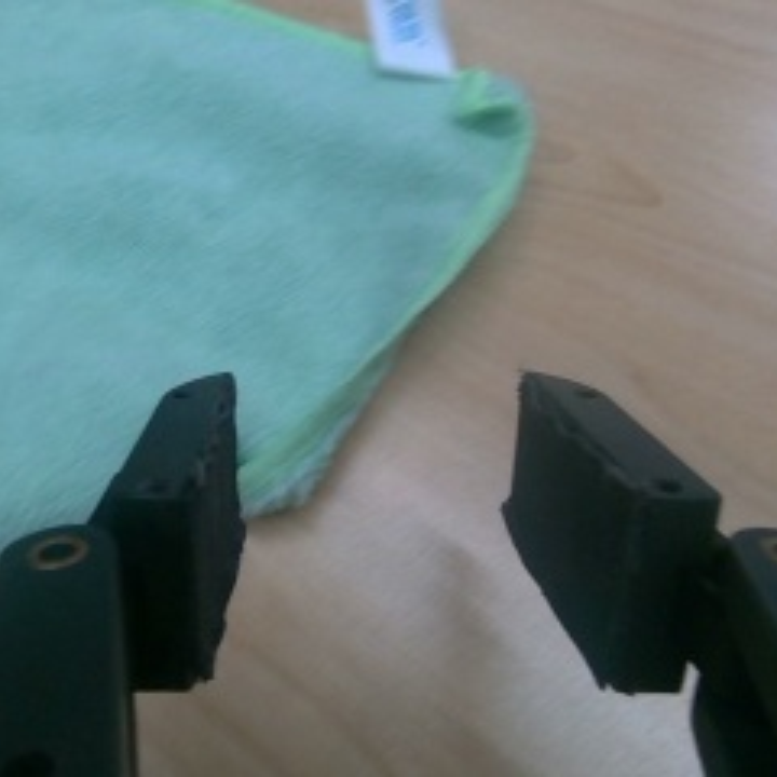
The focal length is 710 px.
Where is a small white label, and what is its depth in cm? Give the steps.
Position in the image: (396, 53)
Endpoints: (373, 38), (445, 38)
Span in the image = 445 - 373 = 72 px
Physical span: about 2.2 cm
Depth = focal length * physical span / span in the image = 710 * 2.2 / 72 = 21.7 cm
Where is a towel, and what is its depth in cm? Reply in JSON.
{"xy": [4, 212], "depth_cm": 19.6}
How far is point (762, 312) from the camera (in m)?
0.165
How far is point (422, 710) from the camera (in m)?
0.134
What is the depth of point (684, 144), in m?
0.190
